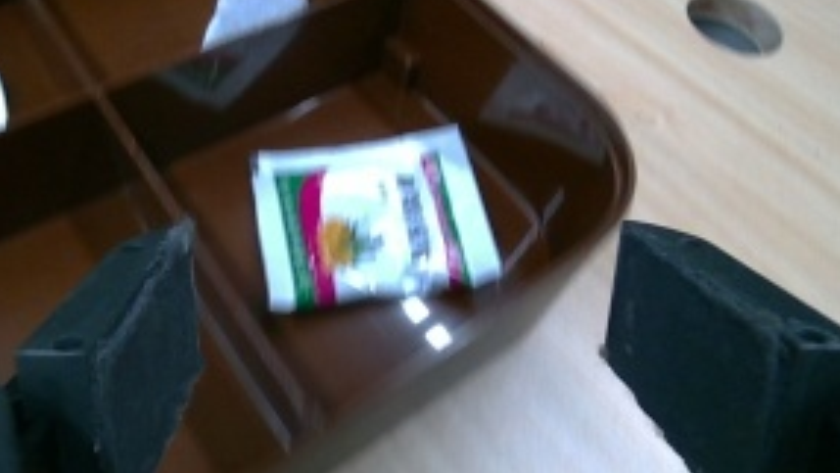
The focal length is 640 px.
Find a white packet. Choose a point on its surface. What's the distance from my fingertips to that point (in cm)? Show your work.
Where the fingertips would meet: at (398, 254), depth ≈ 11.2 cm
White packet: at (368, 210), depth ≈ 22.7 cm
Forward = object depth − fingertip depth = 22.7 − 11.2 = 11.5 cm
Right of the fingertips ≈ -0.2 cm
Down from the fingertips ≈ -0.9 cm
Total distance = √(forward² + right² + down²) = √(11.5² + (-0.2)² + (-0.9)²) = 11.5 cm
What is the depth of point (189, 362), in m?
0.094
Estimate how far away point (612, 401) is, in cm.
21.2
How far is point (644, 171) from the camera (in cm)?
26.8
